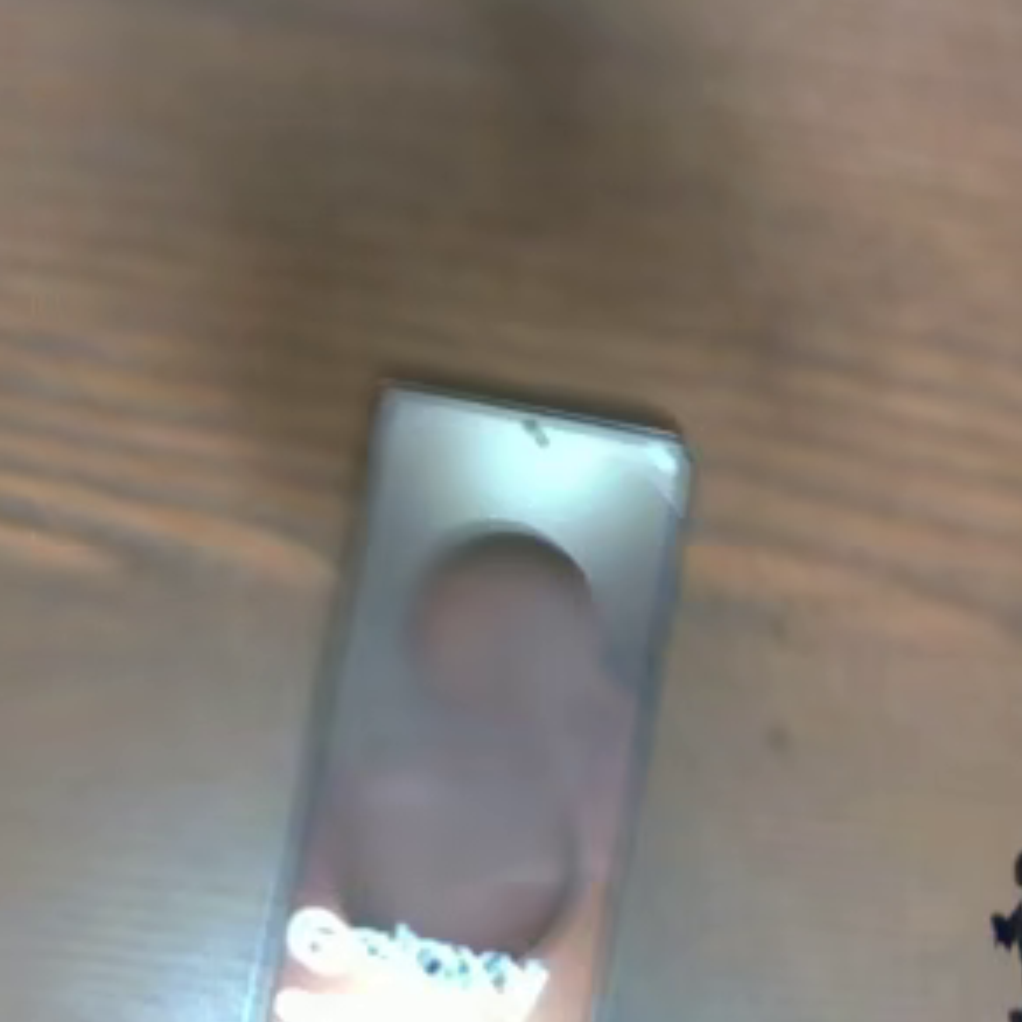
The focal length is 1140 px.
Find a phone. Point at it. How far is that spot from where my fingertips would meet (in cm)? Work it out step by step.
Where the fingertips would meet: at (478, 908), depth ≈ 9.5 cm
Phone: at (516, 561), depth ≈ 27.1 cm
Ahead = object depth - fingertip depth = 27.1 - 9.5 = 17.6 cm
Right of the fingertips ≈ 0.7 cm
Down from the fingertips ≈ -2.0 cm
Straight-line distance = √(ahead² + right² + down²) = √(17.6² + 0.7² + (-2.0)²) = 17.7 cm
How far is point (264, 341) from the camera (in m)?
0.284
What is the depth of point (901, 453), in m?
0.291
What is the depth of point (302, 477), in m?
0.281
